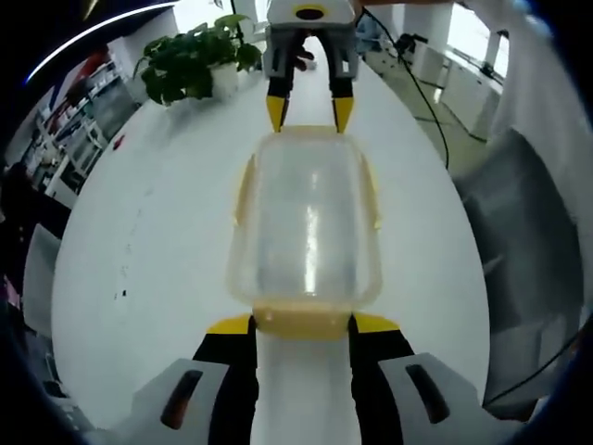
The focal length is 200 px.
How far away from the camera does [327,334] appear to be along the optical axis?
4.29 inches

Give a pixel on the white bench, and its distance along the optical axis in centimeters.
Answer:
(157, 250), 25.1 centimeters

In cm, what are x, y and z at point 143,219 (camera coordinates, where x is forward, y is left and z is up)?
(28.3, 29.9, 0.7)

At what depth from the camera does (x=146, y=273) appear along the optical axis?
23.3 cm

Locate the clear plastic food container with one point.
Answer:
[306,227]

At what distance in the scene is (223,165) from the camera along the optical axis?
32.4 centimetres

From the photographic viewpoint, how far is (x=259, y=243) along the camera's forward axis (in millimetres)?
218

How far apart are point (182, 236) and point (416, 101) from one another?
2896 millimetres

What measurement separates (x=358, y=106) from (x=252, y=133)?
0.854ft

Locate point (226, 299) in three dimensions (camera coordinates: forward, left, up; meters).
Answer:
(0.216, 0.092, -0.094)

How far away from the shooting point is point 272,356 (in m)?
0.182

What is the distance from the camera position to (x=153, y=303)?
8.31 inches

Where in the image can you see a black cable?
[425, 99]

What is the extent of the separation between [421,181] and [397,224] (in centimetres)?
10.8

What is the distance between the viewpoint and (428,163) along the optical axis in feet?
1.000

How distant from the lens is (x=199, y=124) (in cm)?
41.1

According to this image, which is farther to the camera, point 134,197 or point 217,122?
point 217,122

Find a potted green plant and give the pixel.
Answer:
(195,64)

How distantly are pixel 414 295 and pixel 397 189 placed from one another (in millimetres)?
161

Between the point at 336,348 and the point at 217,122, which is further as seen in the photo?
the point at 217,122

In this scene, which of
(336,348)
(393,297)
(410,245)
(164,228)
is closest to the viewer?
(336,348)
